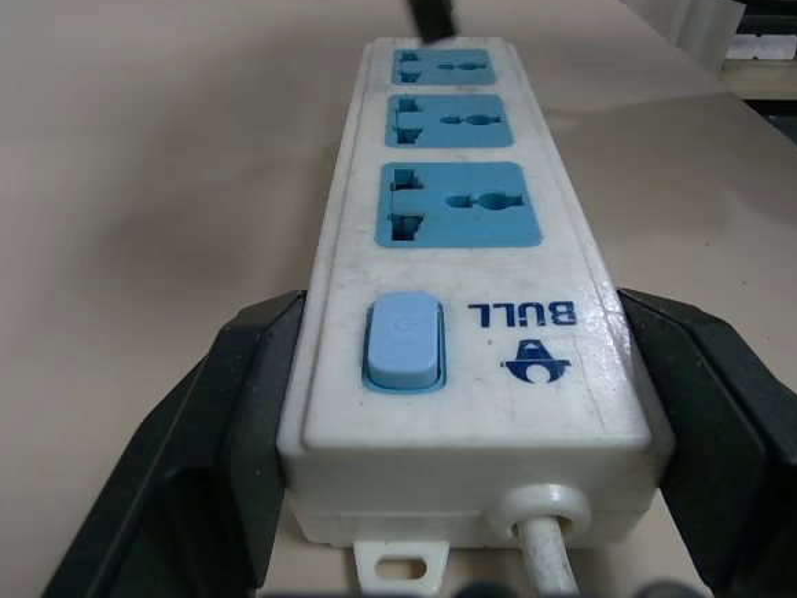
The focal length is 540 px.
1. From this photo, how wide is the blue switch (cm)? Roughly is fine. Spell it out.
One centimetre
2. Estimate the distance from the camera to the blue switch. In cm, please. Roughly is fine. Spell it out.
Eight centimetres
